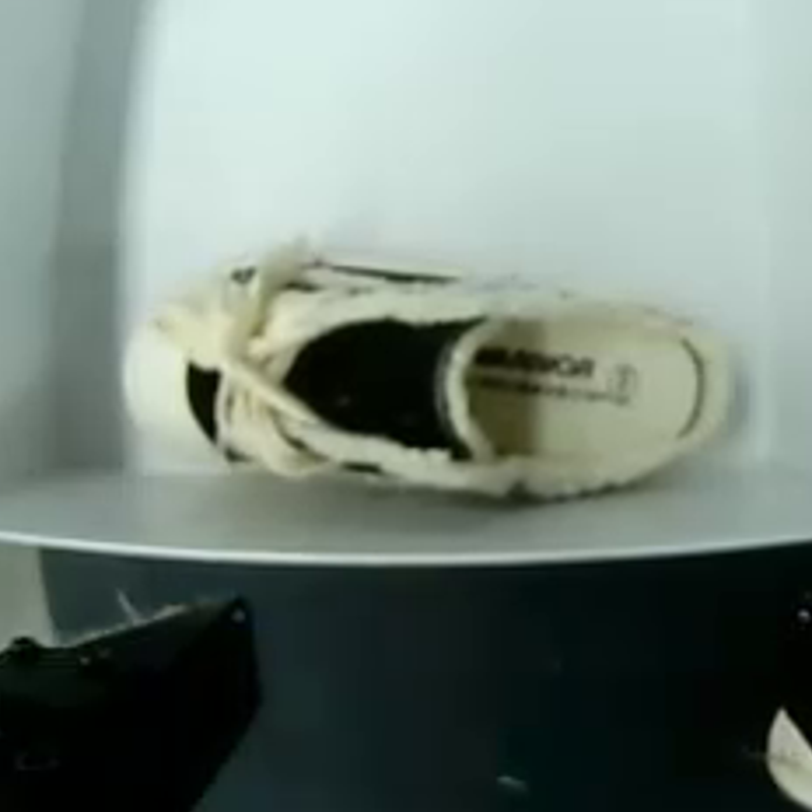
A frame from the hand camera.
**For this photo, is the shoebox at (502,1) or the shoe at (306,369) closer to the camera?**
the shoe

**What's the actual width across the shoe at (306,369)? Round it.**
about 0.08 m

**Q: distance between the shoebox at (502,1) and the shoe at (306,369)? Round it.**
about 0.21 m

